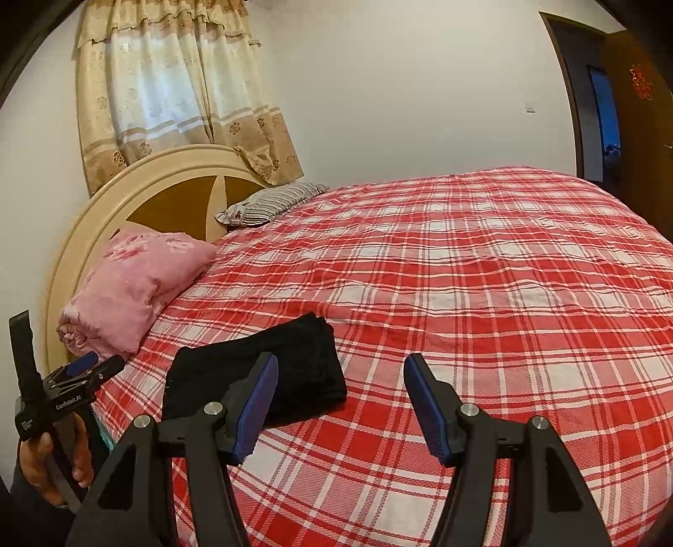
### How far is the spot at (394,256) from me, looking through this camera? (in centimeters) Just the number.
56.7

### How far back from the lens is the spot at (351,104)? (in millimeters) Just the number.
1797

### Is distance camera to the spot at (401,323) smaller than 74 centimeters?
Yes

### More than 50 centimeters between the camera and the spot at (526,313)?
No

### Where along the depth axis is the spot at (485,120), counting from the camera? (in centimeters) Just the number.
152.6

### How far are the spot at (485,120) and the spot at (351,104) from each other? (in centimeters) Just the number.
113.9

